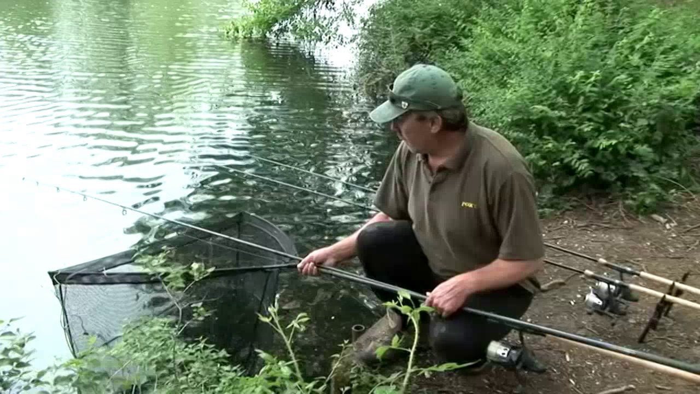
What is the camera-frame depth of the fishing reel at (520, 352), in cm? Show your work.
Opposite edges: (487, 358), (546, 368)
Real span parallel to the image plane ≈ 23.6 cm
Span in pixels = √((546 - 487)² + (368 - 358)²) = 60 px
Focal length ≈ 670 px
Distance = focal length · real span / span in pixels = 670 · 23.6 / 60 = 263.5 cm
